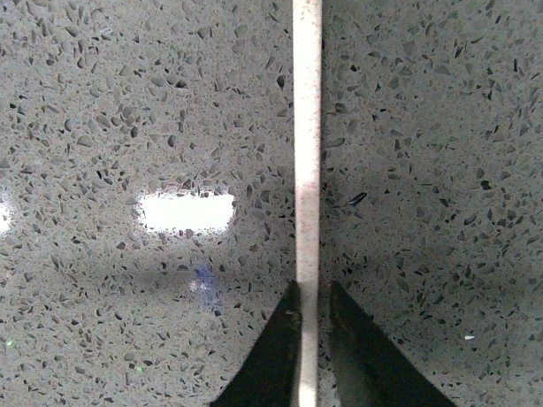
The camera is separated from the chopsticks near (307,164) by 0.092 meters.
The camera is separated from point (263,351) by 0.070 meters.
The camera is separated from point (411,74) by 0.086 meters.
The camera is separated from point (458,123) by 0.088 meters.
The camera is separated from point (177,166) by 0.095 meters.
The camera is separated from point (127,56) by 0.090 meters.
